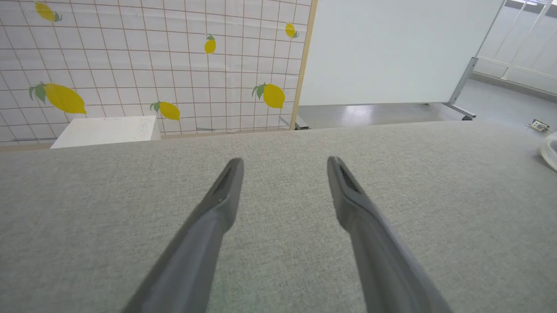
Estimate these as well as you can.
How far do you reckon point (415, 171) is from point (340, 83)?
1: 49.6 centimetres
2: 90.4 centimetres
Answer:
2
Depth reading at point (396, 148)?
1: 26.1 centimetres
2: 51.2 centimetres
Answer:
1
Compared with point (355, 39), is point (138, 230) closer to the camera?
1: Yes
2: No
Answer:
1
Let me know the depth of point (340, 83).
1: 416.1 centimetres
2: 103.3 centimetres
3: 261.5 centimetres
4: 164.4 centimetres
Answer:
2
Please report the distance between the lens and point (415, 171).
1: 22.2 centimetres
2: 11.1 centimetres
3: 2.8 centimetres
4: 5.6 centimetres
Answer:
1
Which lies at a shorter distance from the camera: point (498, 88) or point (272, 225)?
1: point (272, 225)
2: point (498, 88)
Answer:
1
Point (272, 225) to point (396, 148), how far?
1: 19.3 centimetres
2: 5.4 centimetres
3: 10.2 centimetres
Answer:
1
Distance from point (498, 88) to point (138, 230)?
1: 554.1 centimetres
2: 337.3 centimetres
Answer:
2
